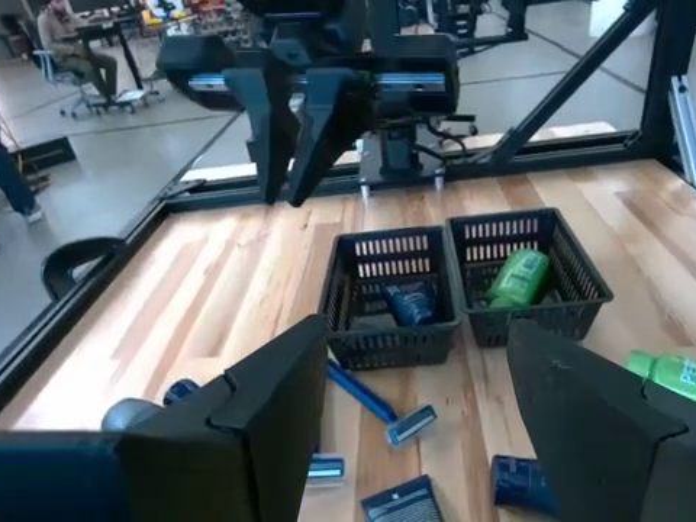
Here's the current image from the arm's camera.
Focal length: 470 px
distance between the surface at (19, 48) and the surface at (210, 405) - 573.9 cm
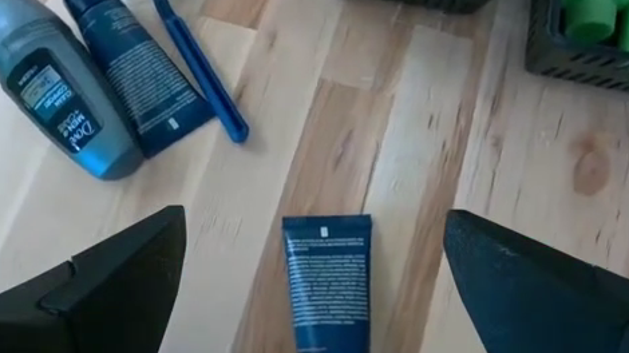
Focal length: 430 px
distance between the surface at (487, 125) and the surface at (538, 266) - 18.3 cm
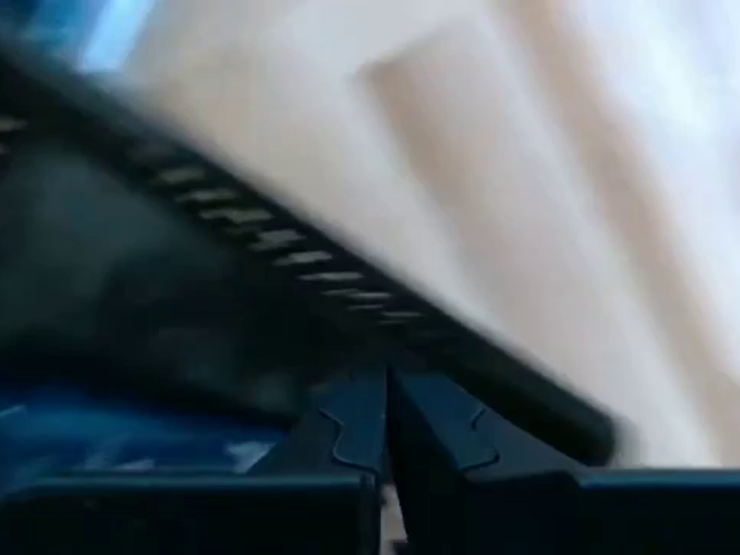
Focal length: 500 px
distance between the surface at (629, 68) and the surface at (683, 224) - 4.7 cm
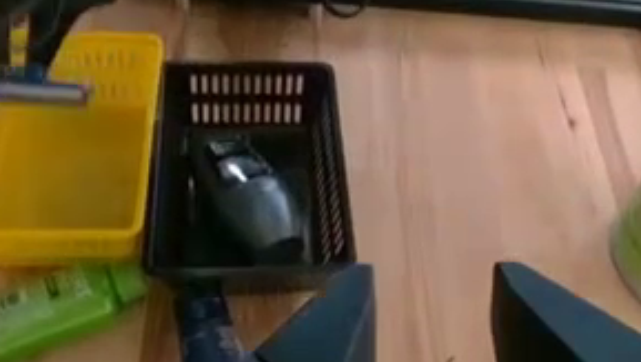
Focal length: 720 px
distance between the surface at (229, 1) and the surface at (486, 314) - 31.9 cm
